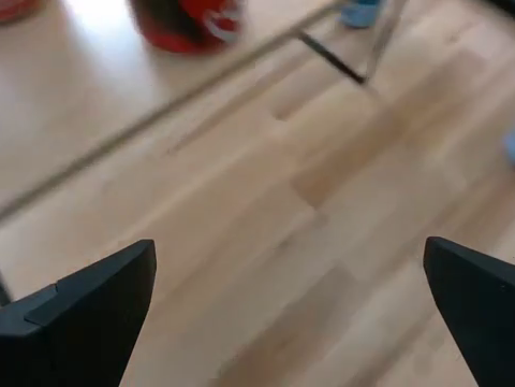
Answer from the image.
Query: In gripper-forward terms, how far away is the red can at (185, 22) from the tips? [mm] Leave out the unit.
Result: 99
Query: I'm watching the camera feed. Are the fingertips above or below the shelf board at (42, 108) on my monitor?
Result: below
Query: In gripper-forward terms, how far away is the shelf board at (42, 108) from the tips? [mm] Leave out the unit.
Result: 93
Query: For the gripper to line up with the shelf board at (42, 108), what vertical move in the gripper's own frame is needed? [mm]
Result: 37 up
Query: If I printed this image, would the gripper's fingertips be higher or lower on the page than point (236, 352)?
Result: higher
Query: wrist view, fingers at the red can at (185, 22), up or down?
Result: up
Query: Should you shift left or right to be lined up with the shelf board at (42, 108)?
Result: left
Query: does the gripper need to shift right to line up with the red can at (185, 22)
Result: nope
